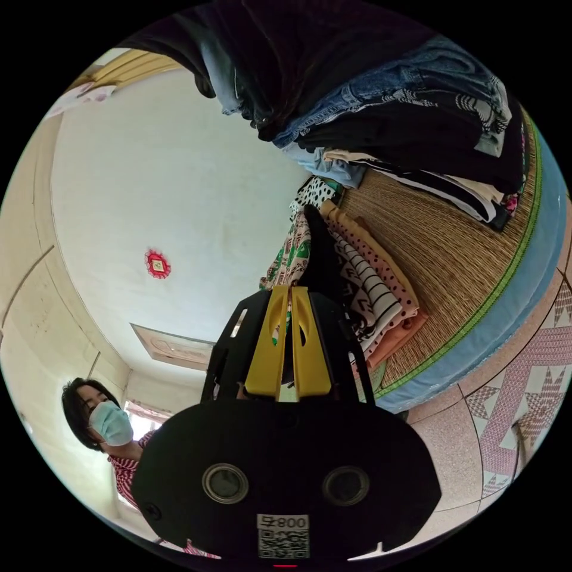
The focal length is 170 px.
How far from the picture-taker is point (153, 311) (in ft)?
5.54

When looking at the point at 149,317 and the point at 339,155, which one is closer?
the point at 339,155

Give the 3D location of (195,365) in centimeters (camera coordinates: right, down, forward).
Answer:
(-177.7, 141.1, 274.0)

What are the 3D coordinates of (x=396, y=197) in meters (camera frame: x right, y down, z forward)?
(0.323, -0.281, 0.402)

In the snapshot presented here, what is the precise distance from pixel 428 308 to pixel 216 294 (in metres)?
1.67

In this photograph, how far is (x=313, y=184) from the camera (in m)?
0.84

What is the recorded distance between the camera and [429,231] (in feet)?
0.96

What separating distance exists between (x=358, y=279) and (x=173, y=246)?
59.06 inches

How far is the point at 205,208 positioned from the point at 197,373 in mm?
3100

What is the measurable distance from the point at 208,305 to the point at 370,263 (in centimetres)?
171.2

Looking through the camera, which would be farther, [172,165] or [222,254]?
[222,254]

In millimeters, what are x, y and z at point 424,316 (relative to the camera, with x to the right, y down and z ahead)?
(265, 50, 265)

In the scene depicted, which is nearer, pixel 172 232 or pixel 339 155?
pixel 339 155

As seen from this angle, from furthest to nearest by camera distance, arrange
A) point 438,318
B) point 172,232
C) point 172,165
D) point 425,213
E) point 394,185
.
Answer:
1. point 172,232
2. point 172,165
3. point 394,185
4. point 425,213
5. point 438,318

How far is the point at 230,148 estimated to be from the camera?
2.737ft

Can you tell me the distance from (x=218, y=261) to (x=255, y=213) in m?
0.53

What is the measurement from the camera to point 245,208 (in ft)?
3.69

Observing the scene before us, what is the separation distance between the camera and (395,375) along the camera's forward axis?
0.32 meters

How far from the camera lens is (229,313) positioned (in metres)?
1.78

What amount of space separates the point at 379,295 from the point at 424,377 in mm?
219

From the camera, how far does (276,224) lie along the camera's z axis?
4.012 ft

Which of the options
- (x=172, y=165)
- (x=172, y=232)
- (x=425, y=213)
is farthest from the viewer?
(x=172, y=232)

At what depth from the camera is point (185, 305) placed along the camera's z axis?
1.67 metres
